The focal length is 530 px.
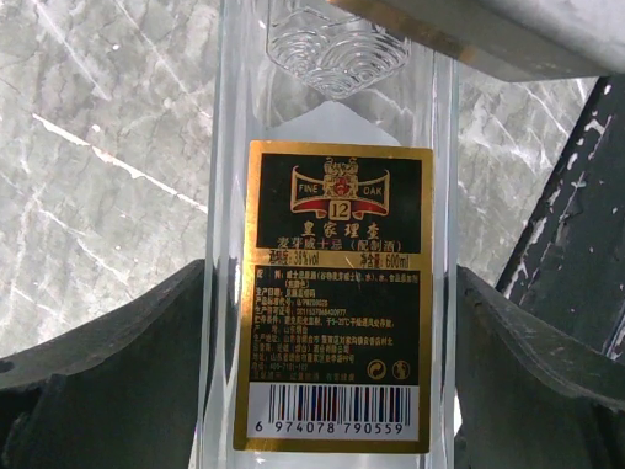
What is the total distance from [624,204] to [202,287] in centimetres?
22.7

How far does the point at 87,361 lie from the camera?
3.24 inches

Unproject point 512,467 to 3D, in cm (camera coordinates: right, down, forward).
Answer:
(3.4, 3.9, 8.8)

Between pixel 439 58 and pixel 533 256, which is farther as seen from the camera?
pixel 533 256

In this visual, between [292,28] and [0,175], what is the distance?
0.523ft

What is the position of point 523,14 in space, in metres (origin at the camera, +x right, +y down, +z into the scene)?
(0.023, -0.024, 0.055)

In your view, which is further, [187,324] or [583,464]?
[187,324]

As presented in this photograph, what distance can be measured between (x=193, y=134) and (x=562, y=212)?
18.1 cm

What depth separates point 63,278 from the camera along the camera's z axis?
23.3 cm

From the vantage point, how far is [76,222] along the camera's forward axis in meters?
0.233

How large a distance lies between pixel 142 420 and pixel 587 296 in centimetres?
23.1

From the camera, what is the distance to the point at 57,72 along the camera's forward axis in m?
0.232

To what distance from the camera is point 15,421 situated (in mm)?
59

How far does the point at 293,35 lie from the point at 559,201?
0.179m

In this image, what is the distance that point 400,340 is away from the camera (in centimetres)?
12.4

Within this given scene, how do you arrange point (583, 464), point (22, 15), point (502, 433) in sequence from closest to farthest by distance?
point (583, 464) → point (502, 433) → point (22, 15)

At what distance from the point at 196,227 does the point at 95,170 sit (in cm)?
4.8

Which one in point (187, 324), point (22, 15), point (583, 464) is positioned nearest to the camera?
point (583, 464)

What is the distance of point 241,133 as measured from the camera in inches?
5.26

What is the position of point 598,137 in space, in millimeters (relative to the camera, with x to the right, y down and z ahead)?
(146, -50, 257)

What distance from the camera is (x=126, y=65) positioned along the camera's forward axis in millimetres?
235

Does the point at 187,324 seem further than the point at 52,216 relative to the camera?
No

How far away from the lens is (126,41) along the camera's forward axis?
0.771 feet
